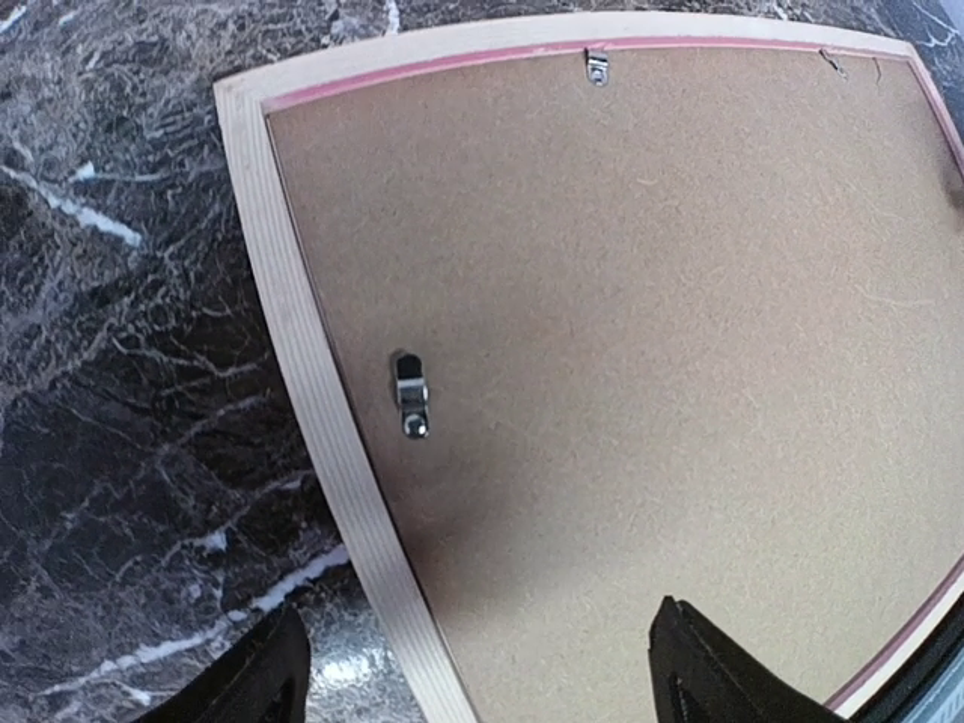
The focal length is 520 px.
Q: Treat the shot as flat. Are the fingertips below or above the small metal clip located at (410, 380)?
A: below
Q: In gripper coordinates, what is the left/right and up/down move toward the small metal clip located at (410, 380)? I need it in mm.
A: 19 mm to the left and 24 mm up
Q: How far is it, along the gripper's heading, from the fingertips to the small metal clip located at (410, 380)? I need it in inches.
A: 2.7 in
